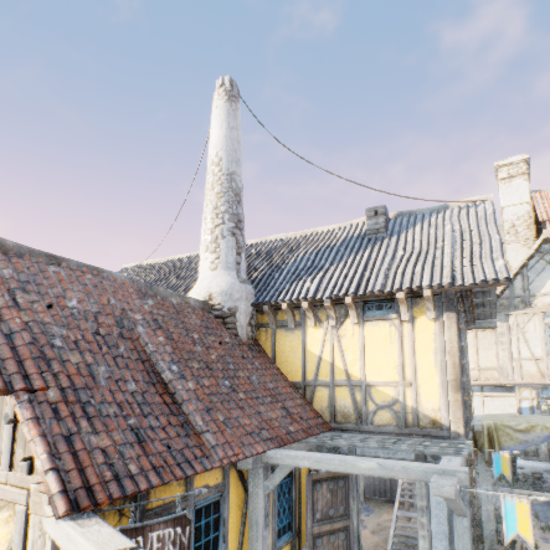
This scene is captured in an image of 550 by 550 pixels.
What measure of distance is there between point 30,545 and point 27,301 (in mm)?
2711

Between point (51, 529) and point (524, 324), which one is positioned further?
point (524, 324)

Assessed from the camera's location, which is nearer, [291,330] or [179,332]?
[179,332]

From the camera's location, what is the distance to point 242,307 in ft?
30.9

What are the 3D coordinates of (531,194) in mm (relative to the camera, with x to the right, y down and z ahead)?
(12143, -3673, 19862)

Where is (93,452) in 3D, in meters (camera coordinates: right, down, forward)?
(-1.75, 1.72, 3.60)

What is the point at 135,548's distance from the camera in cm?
241

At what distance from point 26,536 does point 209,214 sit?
797cm

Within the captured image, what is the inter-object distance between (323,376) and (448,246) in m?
4.05

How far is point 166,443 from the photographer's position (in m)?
4.49

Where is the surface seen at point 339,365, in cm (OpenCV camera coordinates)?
(146, 209, 887)

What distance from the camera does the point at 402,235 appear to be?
10662 millimetres

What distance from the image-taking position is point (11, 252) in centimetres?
528

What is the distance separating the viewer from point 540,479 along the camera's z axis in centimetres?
1490

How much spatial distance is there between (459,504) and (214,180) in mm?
8679

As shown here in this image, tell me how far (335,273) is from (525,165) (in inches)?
611

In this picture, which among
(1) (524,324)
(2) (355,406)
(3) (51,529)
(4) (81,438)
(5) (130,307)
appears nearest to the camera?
(3) (51,529)

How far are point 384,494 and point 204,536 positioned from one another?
9.95 metres

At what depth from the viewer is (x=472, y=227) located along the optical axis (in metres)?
9.84

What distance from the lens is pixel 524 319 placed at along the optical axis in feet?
54.7

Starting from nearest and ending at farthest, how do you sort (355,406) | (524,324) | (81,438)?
1. (81,438)
2. (355,406)
3. (524,324)

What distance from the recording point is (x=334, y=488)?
7.81 meters

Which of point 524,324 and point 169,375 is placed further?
point 524,324
